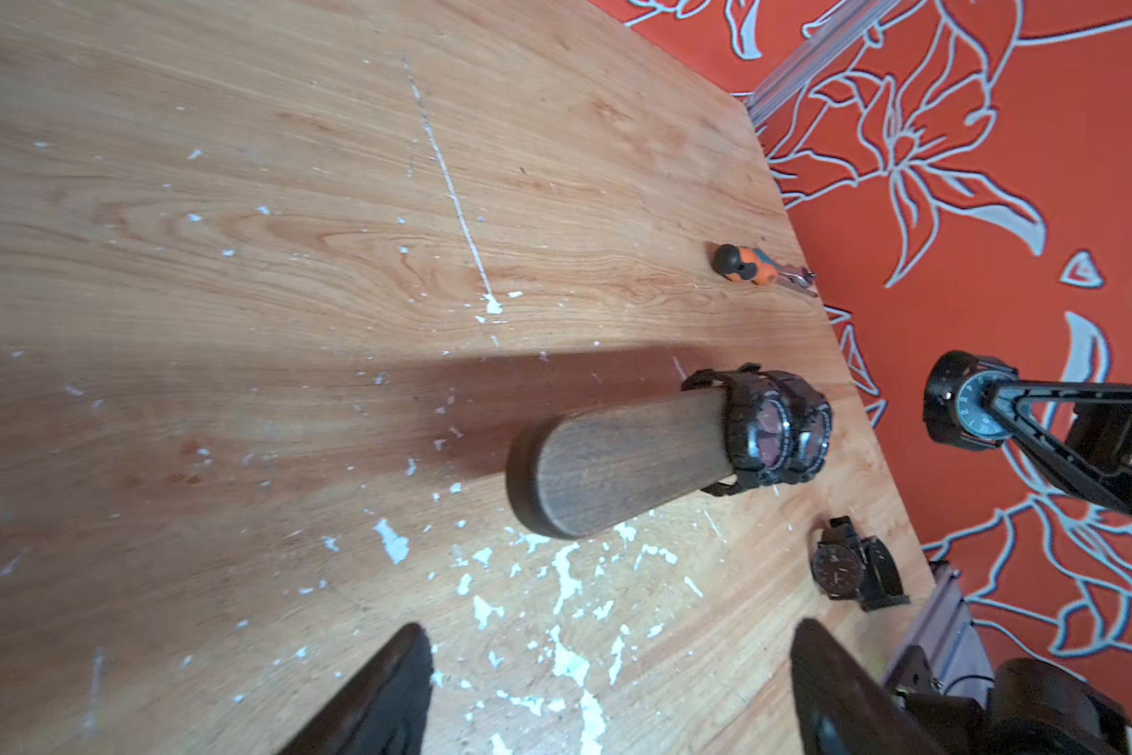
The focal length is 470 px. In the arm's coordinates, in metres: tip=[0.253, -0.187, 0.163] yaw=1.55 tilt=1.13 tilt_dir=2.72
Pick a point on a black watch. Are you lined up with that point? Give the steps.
Black watch: at (758, 421)
Going straight down, the gripper lands at: (384, 652)
Gap right in the picture ≈ 0.142 m
Gap up in the picture ≈ 0.103 m
Picture right, in the arm's axes = (cos(yaw), sin(yaw)) = (cos(1.55), sin(1.55)) = (0.021, 1.000)
Picture up, in the arm's axes = (-sin(yaw), cos(yaw)) = (-1.000, 0.021)
Move = gap right × picture right + gap up × picture up = 0.142 × (0.021, 1.000) + 0.103 × (-1.000, 0.021) = (-0.100, 0.144) m
Target = tip + move = (0.253, -0.187) + (-0.100, 0.144) = (0.153, -0.043) m
Distance to move = √((-0.100)² + 0.144²) = 0.175 m
Lined up (within 0.02 m)? 0.175 ≥ 0.02, so no
